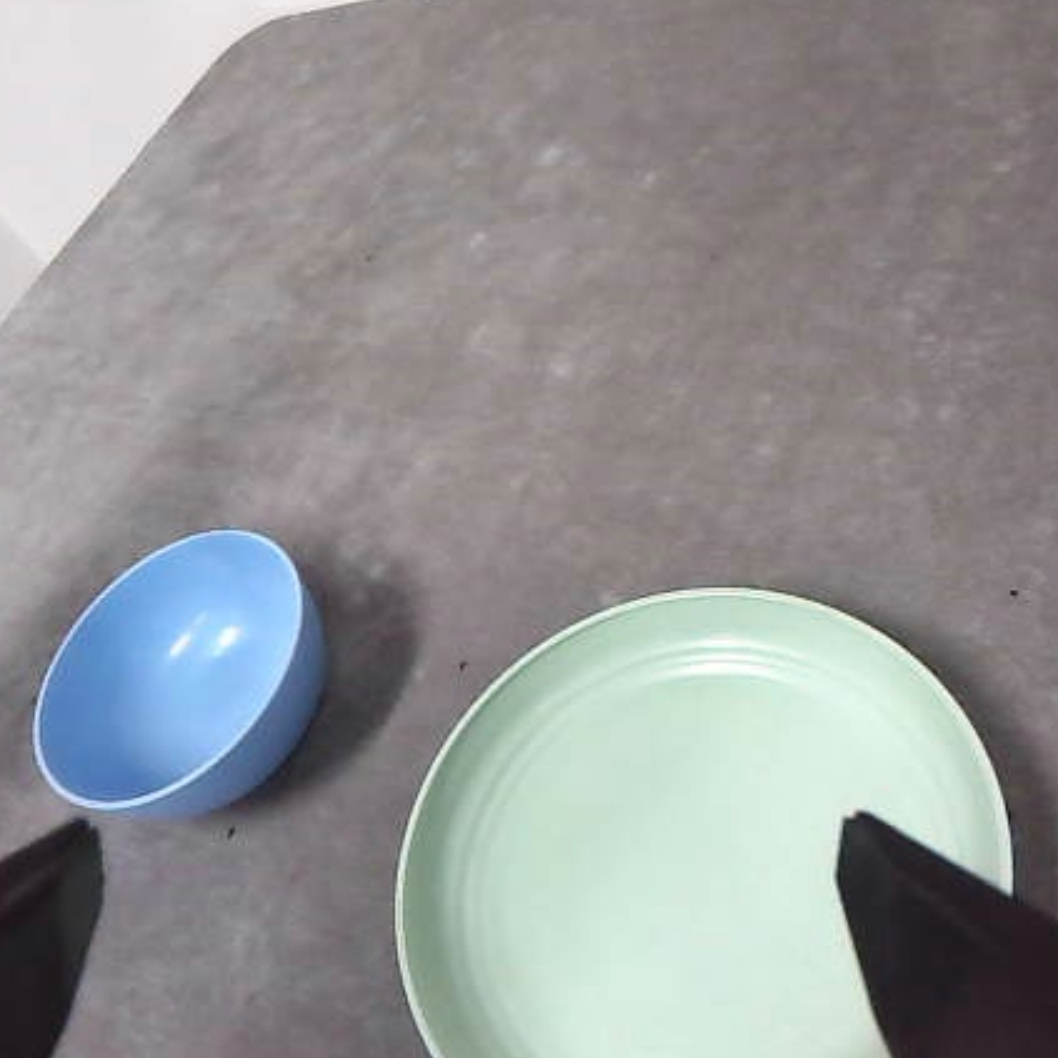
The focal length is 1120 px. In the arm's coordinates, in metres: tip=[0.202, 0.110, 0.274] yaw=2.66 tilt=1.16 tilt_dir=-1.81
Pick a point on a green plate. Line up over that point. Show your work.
Green plate: pixel (699, 886)
Spot straight below the gripper: below the image
Offset right in the image: about -0.041 m
Offset up in the image: about 0.112 m
Image right, in the arm's axes = (cos(yaw), sin(yaw)) = (cos(2.66), sin(2.66)) = (-0.886, 0.463)
Image up, in the arm's axes = (-sin(yaw), cos(yaw)) = (-0.463, -0.886)
Move = offset right * image right + offset up * image up = -0.041 * (-0.886, 0.463) + 0.112 * (-0.463, -0.886) = (-0.016, -0.118) m
New position = tip + move = (0.202, 0.110) + (-0.016, -0.118) = (0.186, -0.008) m
Distance to move = sqrt((-0.016)^2 + (-0.118)^2) = 0.119 m
Lined up before the move (within 0.02 m)? 0.119 >= 0.02, so no
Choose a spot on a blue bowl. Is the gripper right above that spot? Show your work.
Blue bowl: pixel (181, 674)
Spot straight below the gripper: below the image
Offset right in the image: about -0.270 m
Offset up in the image: about 0.262 m
Image right, in the arm's axes = (cos(yaw), sin(yaw)) = (cos(2.66), sin(2.66)) = (-0.886, 0.463)
Image up, in the arm's axes = (-sin(yaw), cos(yaw)) = (-0.463, -0.886)
Move = offset right * image right + offset up * image up = -0.270 * (-0.886, 0.463) + 0.262 * (-0.463, -0.886) = (0.118, -0.357) m
New position = tip + move = (0.202, 0.110) + (0.118, -0.357) = (0.320, -0.247) m
Distance to move = sqrt(0.118^2 + (-0.357)^2) = 0.376 m
Lined up (within 0.02 m)? 0.376 >= 0.02, so no
